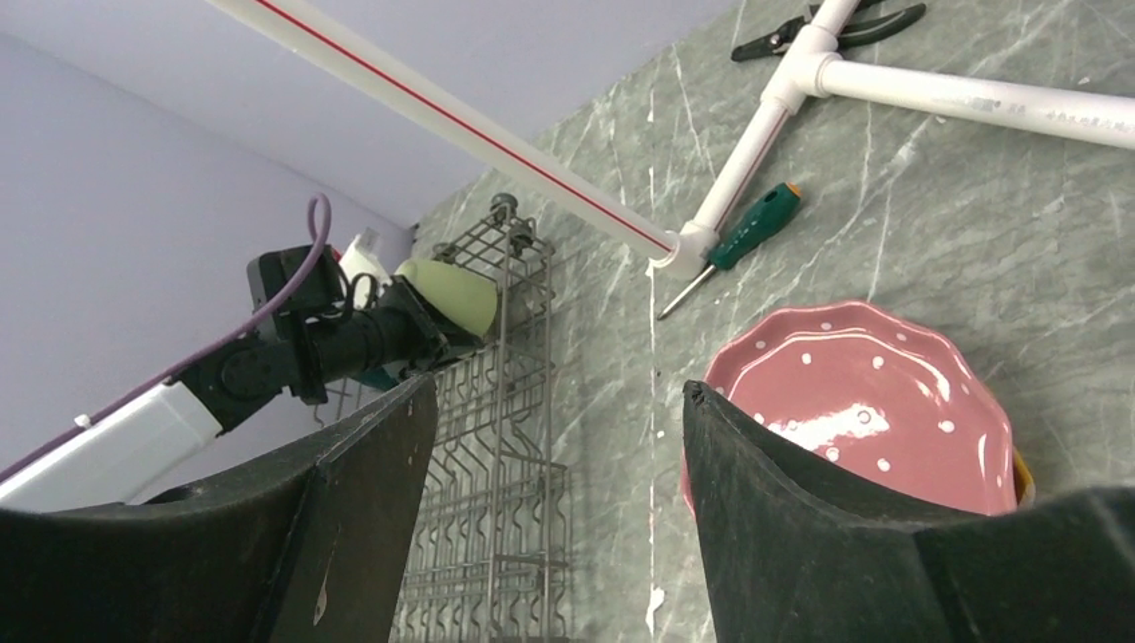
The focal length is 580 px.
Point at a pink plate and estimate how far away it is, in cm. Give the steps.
Pixel: (853, 381)
Edges: (741, 336), (1012, 453)
Size in the image = sqrt((1012 - 741)**2 + (453 - 336)**2) = 295 px
Physical size ~ 16.3 cm
Distance = focal length * physical size / size in the image = 580 * 16.3 / 295 = 32.0 cm
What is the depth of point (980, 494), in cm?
29.5
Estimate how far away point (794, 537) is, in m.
0.071
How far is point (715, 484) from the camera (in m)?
0.110
